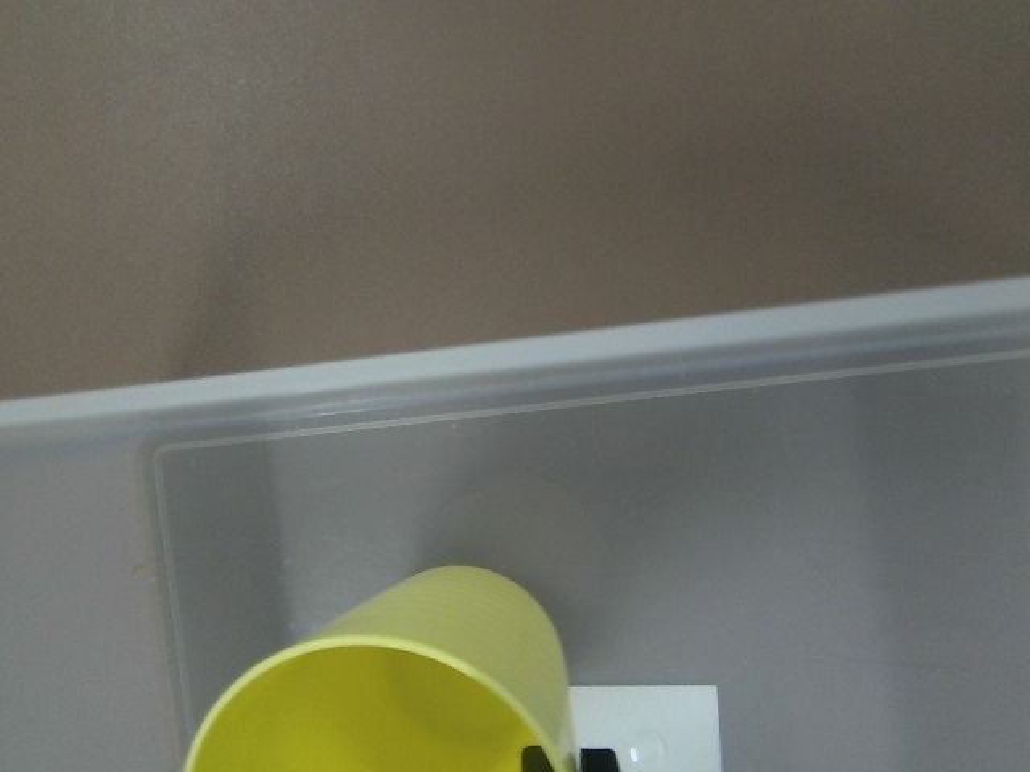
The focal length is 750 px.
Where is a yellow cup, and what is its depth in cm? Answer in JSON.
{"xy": [485, 676], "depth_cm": 15.3}
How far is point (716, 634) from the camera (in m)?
0.220
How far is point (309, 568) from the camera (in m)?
0.236
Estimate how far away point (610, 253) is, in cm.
22.0
